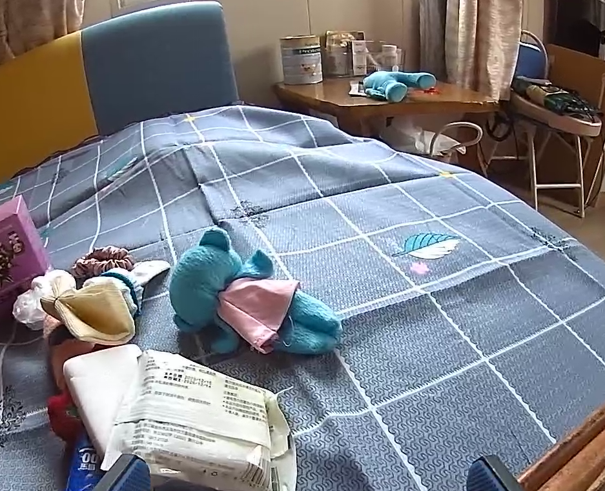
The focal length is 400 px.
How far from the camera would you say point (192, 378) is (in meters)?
0.222

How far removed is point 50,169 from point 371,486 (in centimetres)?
89.3

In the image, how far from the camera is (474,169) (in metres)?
1.148

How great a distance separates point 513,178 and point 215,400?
179.7 cm

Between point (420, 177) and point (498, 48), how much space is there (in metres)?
1.138

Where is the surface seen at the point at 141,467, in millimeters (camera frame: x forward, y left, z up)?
(96, 48, -62)

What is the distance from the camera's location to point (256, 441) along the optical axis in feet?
0.684

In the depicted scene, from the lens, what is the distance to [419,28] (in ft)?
4.616

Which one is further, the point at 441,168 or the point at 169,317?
the point at 441,168

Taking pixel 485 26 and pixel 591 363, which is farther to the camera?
pixel 485 26

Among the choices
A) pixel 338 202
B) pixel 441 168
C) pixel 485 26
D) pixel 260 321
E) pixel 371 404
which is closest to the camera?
pixel 371 404

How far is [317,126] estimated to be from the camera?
2.529ft

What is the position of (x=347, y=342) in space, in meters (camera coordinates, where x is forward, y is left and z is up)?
(0.309, -0.036, -0.078)

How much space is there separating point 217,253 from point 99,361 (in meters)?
0.132

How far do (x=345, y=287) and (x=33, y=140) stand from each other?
3.071ft

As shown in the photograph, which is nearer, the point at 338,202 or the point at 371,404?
the point at 371,404

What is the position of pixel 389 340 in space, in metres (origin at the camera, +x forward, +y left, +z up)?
(0.309, -0.071, -0.075)

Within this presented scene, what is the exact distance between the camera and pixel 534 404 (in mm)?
239

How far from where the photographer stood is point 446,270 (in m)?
0.384

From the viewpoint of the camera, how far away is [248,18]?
119.3 centimetres

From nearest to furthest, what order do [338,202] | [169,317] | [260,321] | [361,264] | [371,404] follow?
[371,404] < [260,321] < [169,317] < [361,264] < [338,202]

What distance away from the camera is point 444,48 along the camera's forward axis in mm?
1440

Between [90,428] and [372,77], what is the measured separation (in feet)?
3.408
